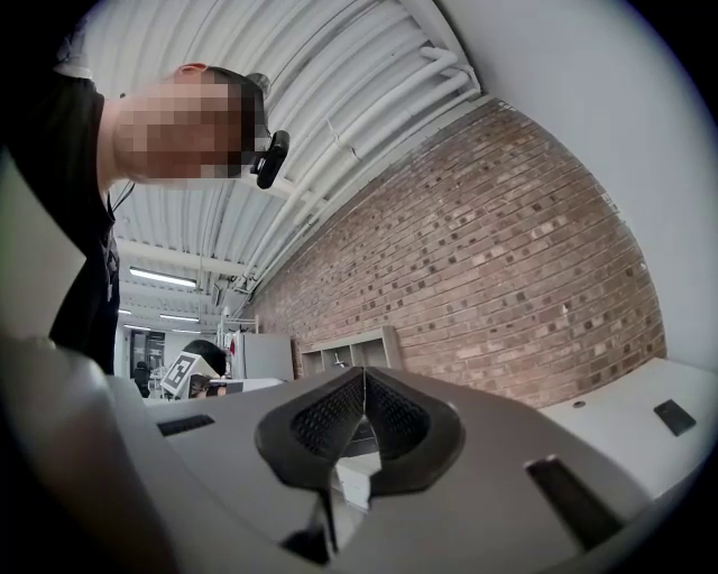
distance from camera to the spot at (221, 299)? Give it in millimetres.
3103 mm

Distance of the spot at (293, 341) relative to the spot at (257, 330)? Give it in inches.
50.9 in

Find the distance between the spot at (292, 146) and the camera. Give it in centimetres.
119.9 cm

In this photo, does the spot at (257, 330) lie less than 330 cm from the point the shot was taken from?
yes

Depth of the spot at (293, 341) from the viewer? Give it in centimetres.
181.1 cm

